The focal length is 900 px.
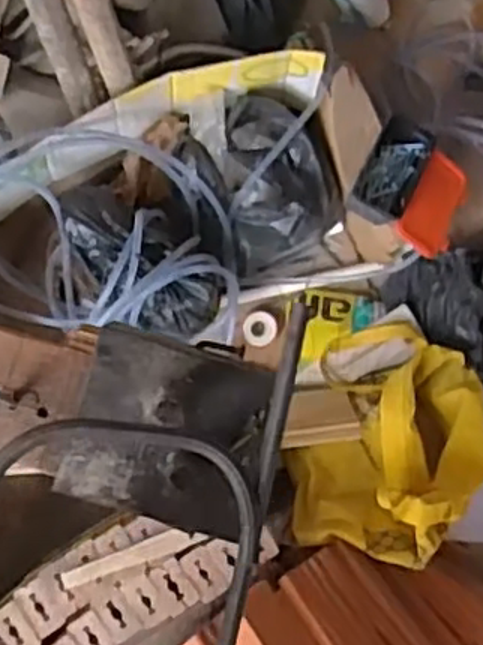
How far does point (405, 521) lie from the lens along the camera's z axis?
1.150 metres

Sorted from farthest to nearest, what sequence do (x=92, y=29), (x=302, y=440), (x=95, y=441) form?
(x=302, y=440)
(x=92, y=29)
(x=95, y=441)

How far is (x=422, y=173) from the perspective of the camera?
1.248 meters

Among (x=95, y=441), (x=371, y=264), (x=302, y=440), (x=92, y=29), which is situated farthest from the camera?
(x=371, y=264)

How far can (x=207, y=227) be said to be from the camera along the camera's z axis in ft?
4.111

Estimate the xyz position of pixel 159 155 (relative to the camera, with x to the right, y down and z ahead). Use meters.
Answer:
(-0.110, -0.226, 1.222)

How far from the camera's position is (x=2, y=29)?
1.246 meters

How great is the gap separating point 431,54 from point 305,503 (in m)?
0.731

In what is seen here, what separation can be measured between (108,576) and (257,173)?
1.864 feet

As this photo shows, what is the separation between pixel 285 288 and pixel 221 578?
0.451 m

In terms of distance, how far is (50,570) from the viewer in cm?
109.7

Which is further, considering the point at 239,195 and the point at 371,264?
the point at 371,264

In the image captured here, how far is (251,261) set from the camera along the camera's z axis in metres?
1.240

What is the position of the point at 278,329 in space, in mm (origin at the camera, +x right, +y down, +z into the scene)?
(56, 10, 1360)

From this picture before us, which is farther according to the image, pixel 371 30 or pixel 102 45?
pixel 371 30

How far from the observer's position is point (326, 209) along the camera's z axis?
4.102 feet

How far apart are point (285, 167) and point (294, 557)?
20.62 inches

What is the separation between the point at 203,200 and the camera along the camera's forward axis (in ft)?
4.076

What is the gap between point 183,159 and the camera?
1.224 metres

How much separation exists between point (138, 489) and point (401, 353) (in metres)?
0.935

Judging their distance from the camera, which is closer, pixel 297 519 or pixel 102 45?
pixel 102 45

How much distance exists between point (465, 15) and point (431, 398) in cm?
63.4

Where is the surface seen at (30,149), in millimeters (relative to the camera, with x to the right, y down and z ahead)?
(-264, -217, 1135)
